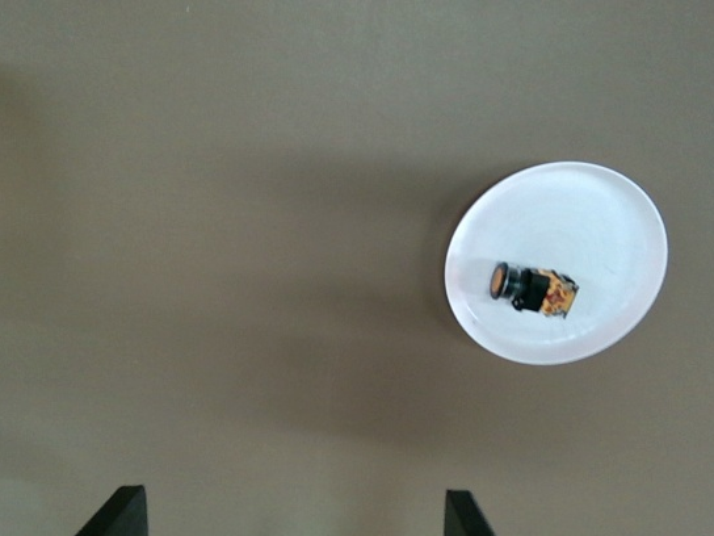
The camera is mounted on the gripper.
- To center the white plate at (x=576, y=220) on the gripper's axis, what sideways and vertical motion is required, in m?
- Go 0.222 m to the right and 0.111 m up.
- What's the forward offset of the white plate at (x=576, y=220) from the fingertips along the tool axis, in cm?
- About 28.3 cm, forward only.
